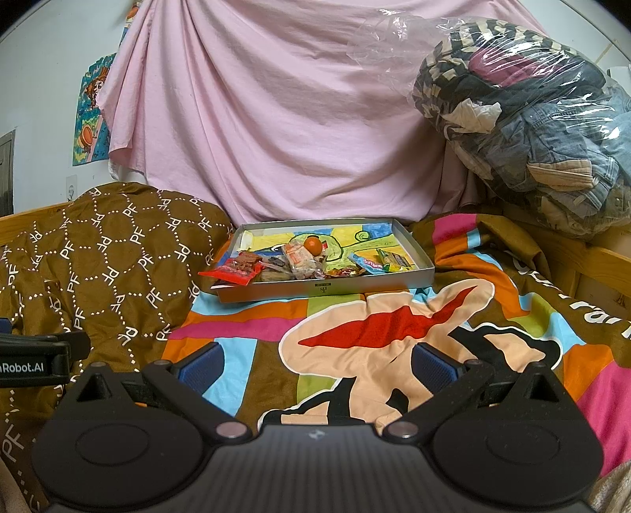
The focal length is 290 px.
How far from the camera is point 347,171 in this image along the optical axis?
63.6cm

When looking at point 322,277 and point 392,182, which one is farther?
point 392,182

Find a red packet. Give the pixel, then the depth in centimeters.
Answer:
(233, 272), 42.3 centimeters

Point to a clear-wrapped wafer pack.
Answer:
(302, 259)

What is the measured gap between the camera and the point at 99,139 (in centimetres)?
65.1

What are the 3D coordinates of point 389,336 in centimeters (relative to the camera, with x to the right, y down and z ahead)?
(9.9, 8.4, 38.6)

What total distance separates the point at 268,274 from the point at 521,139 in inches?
18.91

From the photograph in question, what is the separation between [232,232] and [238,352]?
0.338 metres

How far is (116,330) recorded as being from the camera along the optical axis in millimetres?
332

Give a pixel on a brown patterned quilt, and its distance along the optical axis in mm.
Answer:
(99,257), 405 mm

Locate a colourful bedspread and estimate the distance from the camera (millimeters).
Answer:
[394, 332], 384 millimeters

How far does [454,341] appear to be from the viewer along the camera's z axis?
12.34 inches

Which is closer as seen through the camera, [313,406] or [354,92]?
[313,406]

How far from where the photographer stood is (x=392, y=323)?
397 mm

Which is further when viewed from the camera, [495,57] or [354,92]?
[354,92]

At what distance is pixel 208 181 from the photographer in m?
0.625

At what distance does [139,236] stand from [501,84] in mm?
699

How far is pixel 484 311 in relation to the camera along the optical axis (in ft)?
1.059

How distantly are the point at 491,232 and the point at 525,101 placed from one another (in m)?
0.244

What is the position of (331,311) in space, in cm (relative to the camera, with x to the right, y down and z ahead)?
(2.1, 5.2, 42.1)

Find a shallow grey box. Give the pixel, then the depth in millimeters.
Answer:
(327, 288), 443 millimeters

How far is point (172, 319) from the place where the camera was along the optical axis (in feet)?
1.328
